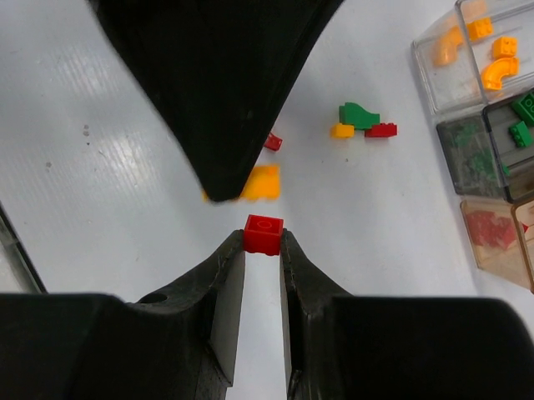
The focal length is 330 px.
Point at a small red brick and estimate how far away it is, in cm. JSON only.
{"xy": [263, 234], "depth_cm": 13.5}
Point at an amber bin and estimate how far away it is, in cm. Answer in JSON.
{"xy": [501, 233], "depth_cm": 27.5}
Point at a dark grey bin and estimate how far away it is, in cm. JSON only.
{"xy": [492, 142], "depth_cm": 24.8}
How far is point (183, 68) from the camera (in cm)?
10.0
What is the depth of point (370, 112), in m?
0.299
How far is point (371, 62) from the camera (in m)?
0.296
